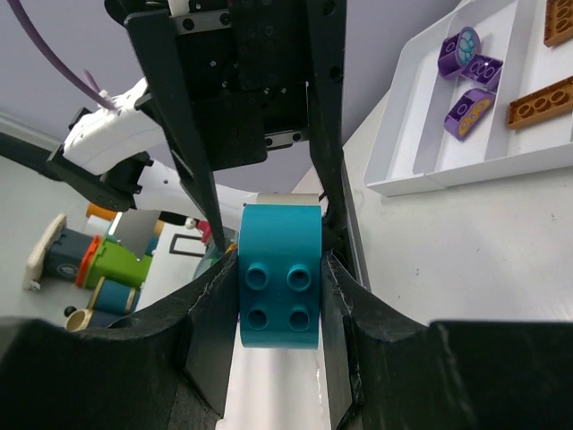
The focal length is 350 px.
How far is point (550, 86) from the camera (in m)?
0.343
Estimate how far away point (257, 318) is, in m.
0.137
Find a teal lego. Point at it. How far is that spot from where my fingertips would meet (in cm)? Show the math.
Where the fingertips would meet: at (280, 256), depth ~ 14.9 cm
Teal lego: at (279, 236), depth ~ 13.5 cm
Forward = object depth - fingertip depth = 13.5 - 14.9 = -1.4 cm
Right of the fingertips ~ 0.0 cm
Down from the fingertips ~ -0.9 cm
Total distance = sqrt(forward**2 + right**2 + down**2) = sqrt((-1.4)**2 + 0.0**2 + (-0.9)**2) = 1.7 cm
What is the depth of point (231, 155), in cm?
22.7
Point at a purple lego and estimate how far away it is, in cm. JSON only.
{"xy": [476, 100], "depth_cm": 41.4}
